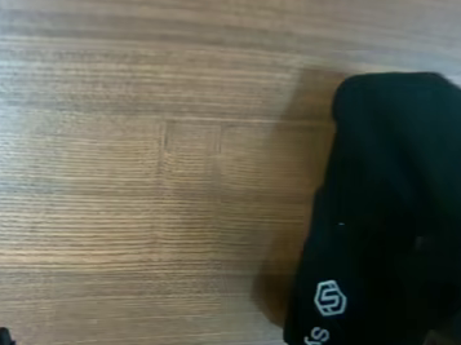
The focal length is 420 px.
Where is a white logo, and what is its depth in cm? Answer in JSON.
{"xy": [331, 299], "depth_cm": 27.5}
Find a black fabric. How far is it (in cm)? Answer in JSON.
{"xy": [451, 185], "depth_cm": 25.4}
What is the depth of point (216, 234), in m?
0.29
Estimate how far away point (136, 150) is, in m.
0.27
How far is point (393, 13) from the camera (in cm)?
28.8
